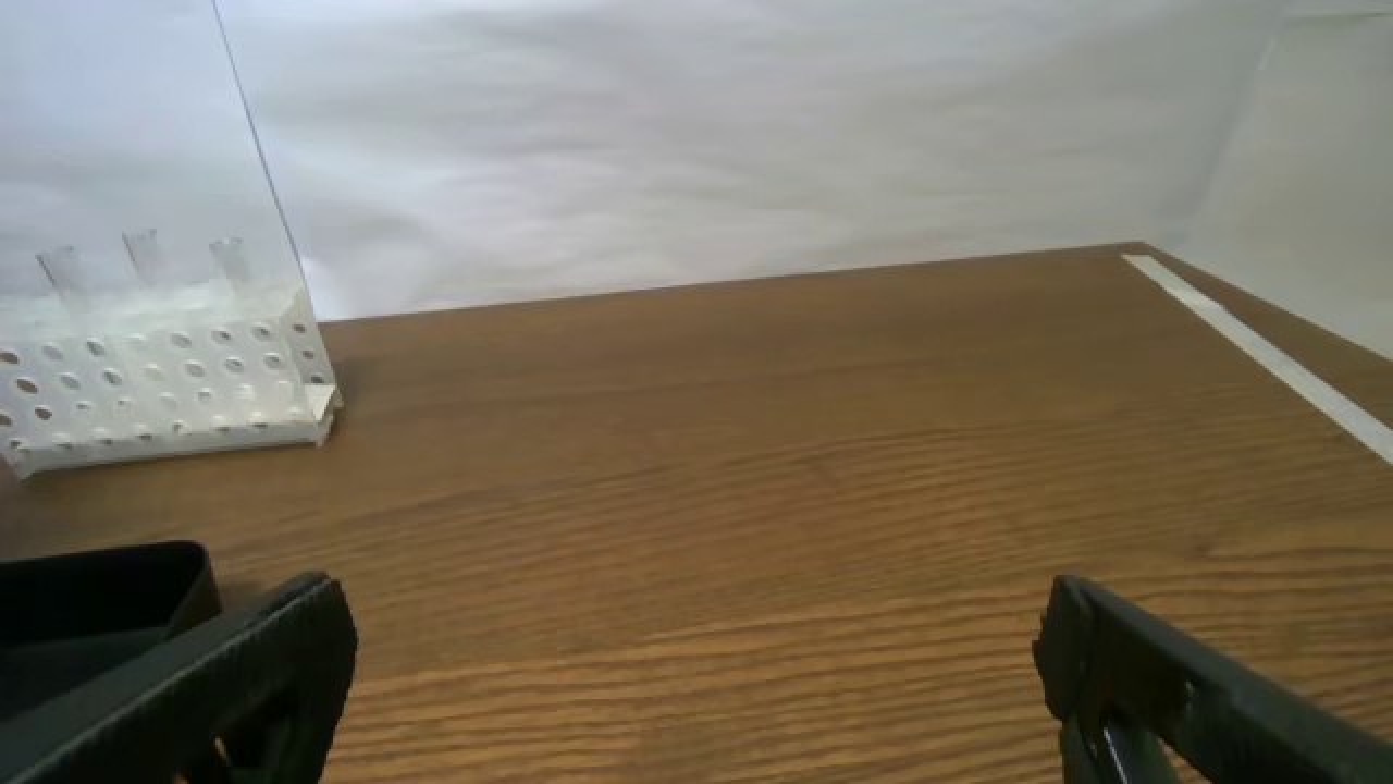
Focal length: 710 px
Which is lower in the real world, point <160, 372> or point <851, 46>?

Point <160, 372>.

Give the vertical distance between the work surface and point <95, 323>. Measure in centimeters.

8.7 cm.

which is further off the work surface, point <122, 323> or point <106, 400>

Point <122, 323>.

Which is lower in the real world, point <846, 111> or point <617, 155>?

Point <617, 155>.

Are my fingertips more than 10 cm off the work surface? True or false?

True.

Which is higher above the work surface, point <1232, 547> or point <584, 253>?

Point <584, 253>.

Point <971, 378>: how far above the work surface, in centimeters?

0.0 cm.

